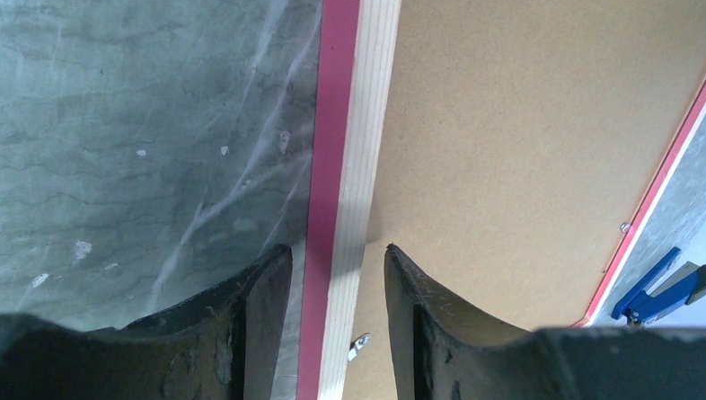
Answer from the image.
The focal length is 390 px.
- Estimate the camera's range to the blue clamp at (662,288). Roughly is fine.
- 522 mm
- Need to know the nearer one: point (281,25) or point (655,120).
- Point (281,25)
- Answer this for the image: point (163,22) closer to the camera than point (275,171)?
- Yes
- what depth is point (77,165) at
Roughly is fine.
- 100 mm
